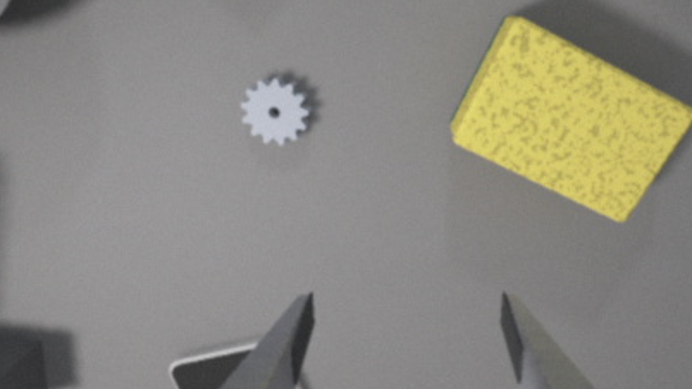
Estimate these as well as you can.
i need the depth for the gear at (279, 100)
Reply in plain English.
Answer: From the look of it, the gear at (279, 100) is 27.6 cm from the camera.
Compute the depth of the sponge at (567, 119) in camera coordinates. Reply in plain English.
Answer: The distance from the camera to the sponge at (567, 119) is 23.3 cm.
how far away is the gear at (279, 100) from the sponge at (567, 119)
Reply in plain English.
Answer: A straight line from the sponge at (567, 119) to the gear at (279, 100) would be 14.1 cm long.
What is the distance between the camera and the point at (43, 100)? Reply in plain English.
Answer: From the look of it, the point at (43, 100) is 30.2 cm from the camera.
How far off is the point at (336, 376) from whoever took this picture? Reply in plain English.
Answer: From the lens, the point at (336, 376) is about 34.3 cm away.
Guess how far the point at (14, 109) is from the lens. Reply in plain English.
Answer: In this image, the depth of the point at (14, 109) is roughly 30.6 cm.
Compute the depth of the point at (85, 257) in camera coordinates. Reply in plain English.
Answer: The distance from the camera to the point at (85, 257) is 33.3 cm.
